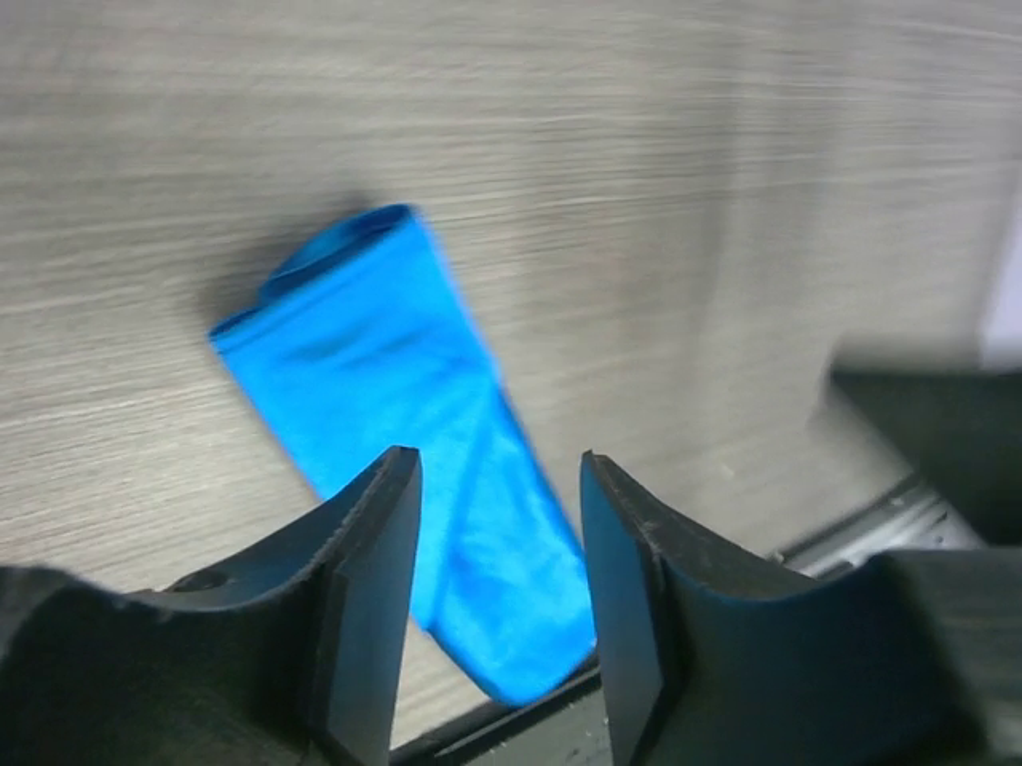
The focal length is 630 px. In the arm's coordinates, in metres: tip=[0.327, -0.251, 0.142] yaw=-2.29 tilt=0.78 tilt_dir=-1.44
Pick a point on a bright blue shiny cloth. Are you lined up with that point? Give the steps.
Bright blue shiny cloth: pixel (360, 358)
Where the gripper would land if lowered straight down: (351, 364)
Offset right in the image ≈ 0.004 m
Offset up in the image ≈ 0.002 m
Image right, in the arm's axes = (cos(yaw), sin(yaw)) = (cos(-2.29), sin(-2.29)) = (-0.659, -0.752)
Image up, in the arm's axes = (-sin(yaw), cos(yaw)) = (0.752, -0.659)
Move = offset right * image right + offset up * image up = 0.004 * (-0.659, -0.752) + 0.002 * (0.752, -0.659) = (-0.001, -0.004) m
Goal = tip + move = (0.327, -0.251) + (-0.001, -0.004) = (0.326, -0.255) m
Length of the move = sqrt((-0.001)^2 + (-0.004)^2) = 0.004 m
Lined up (within 0.02 m)? 0.004 < 0.02, so yes
